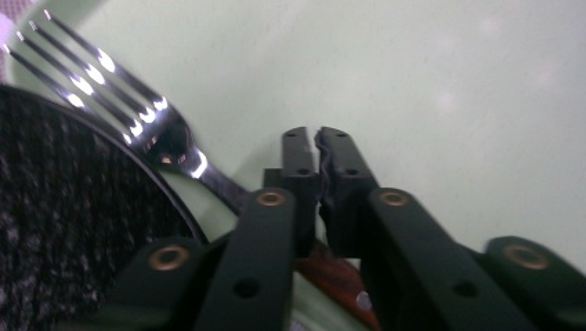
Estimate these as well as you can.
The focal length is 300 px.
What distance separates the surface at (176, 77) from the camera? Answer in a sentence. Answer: I'd say 4.6 inches.
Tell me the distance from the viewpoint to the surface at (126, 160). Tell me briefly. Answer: Estimated at 3.6 inches.
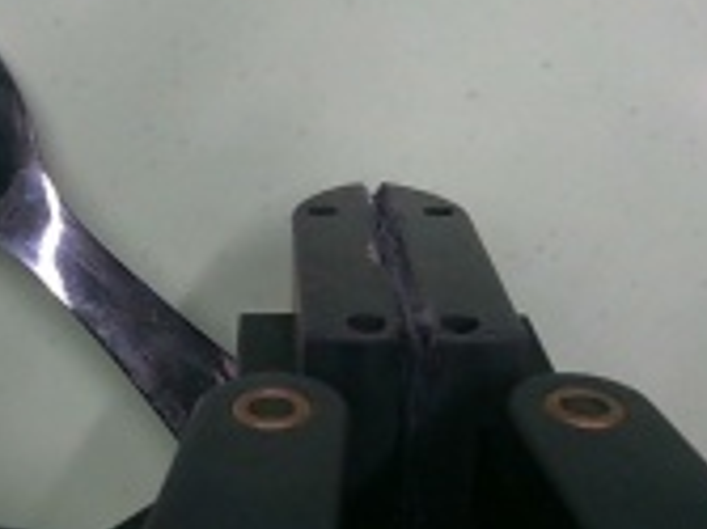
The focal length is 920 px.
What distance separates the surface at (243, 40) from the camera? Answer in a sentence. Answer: I'd say 4.5 inches.
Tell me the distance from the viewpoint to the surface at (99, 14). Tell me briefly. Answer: Estimated at 4.4 inches.
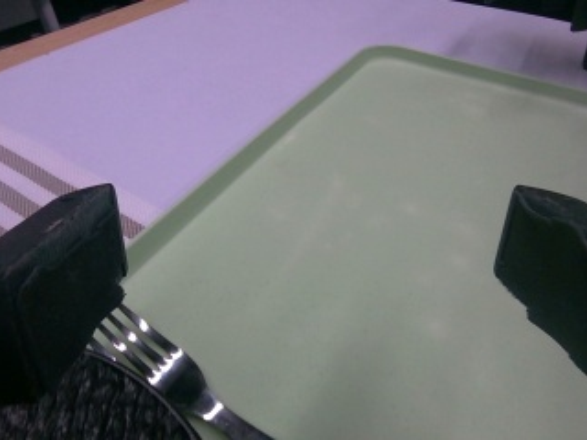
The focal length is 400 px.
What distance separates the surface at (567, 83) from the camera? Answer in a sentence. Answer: I'd say 14.5 inches.
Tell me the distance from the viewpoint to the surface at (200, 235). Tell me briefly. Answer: Estimated at 8.5 inches.
